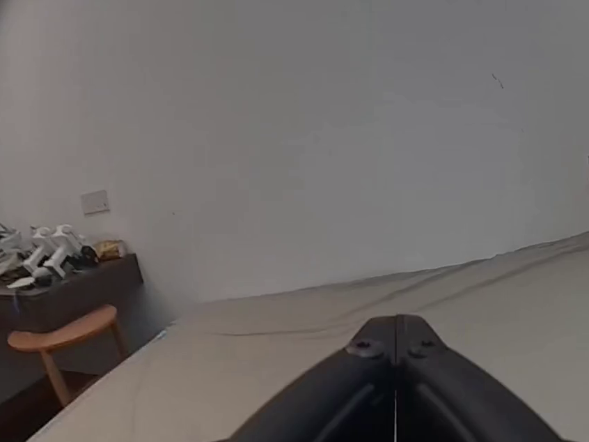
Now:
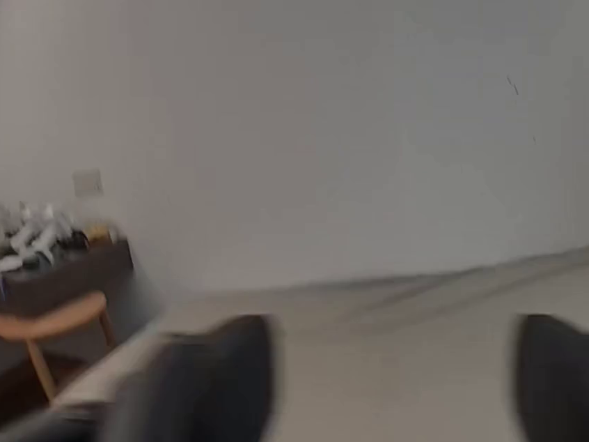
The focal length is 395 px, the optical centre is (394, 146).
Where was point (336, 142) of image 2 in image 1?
[329, 148]
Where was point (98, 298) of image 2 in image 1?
[109, 310]
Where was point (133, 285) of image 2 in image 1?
[143, 297]
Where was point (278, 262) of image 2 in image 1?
[280, 267]
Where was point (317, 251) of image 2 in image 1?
[318, 254]
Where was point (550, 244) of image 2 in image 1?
[546, 234]
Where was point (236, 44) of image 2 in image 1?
[228, 60]
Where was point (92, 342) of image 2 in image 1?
[105, 352]
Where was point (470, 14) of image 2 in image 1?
[450, 15]
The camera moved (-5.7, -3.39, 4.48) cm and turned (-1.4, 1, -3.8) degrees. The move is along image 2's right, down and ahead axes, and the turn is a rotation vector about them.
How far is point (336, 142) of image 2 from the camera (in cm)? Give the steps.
Same point in image 1: (329, 148)
Lens distortion: small
Corrected for the turn = (329, 148) rotated by (1.4, -1, 3.8) degrees = (322, 134)
Disparity in x = 322 - 336 = -14 px
Pixels from centre = 322 - 394 = -72 px
Depth = (focal length * move right - pixels from centre * move ahead) / disparity = (395 * (-5.7) - (-72) * 4.48) / (-14) = (-2251.5 - (-322.56)) / (-14) = -1928.94 / (-14) = 137.8 cm
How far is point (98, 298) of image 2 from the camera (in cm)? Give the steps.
Same point in image 1: (109, 310)
Lens distortion: too large to triangulate
Estimated depth: about 106.3 cm
